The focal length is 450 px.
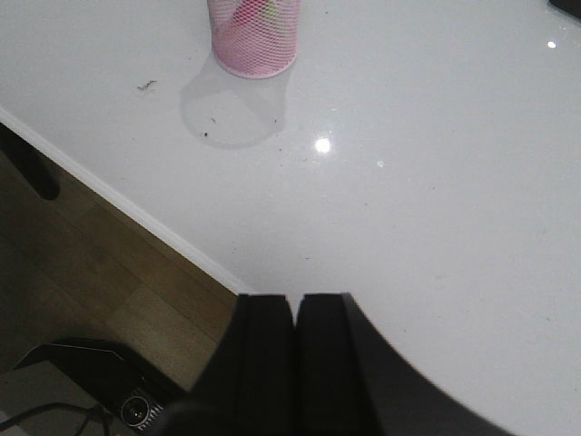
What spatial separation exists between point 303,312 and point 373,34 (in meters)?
0.40

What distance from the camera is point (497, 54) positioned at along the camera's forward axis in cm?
44.5

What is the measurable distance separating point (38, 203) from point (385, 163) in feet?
3.75

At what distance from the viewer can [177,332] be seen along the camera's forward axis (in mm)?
1102

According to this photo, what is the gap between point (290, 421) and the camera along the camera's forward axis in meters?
0.07

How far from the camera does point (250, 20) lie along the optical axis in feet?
1.17

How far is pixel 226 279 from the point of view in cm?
33.3

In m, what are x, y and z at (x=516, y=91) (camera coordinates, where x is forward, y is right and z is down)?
(0.426, 0.216, -0.110)

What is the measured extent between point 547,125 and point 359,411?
0.42 metres

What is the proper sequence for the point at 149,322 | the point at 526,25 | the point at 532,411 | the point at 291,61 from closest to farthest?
the point at 532,411, the point at 291,61, the point at 526,25, the point at 149,322

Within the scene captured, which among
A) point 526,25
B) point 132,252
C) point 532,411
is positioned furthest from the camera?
point 132,252

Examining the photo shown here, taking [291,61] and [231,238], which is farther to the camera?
[291,61]

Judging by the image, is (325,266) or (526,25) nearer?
(325,266)

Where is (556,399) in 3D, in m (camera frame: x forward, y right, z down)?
(0.309, 0.184, 0.131)

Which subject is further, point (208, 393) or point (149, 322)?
point (149, 322)

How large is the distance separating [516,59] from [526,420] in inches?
12.87

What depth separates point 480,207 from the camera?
0.37 meters

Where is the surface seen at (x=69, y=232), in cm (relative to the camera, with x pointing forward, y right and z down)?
(120.0, -58.1, 6.5)

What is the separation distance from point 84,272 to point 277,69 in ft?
3.11

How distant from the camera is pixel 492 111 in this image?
414 mm

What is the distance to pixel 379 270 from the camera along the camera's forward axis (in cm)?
34.2

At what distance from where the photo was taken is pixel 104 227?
1210 millimetres

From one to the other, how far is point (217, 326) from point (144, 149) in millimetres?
813
